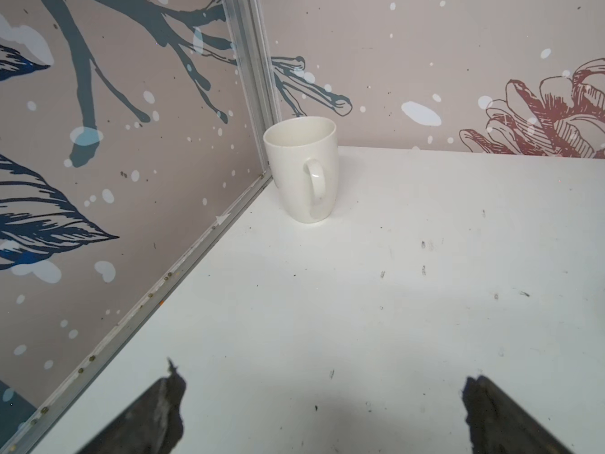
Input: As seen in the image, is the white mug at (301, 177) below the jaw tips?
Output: no
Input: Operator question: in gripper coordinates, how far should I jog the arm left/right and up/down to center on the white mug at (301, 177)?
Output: 2.0 cm left, 2.2 cm down
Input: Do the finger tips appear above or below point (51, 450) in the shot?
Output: above
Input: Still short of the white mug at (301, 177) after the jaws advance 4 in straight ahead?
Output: yes
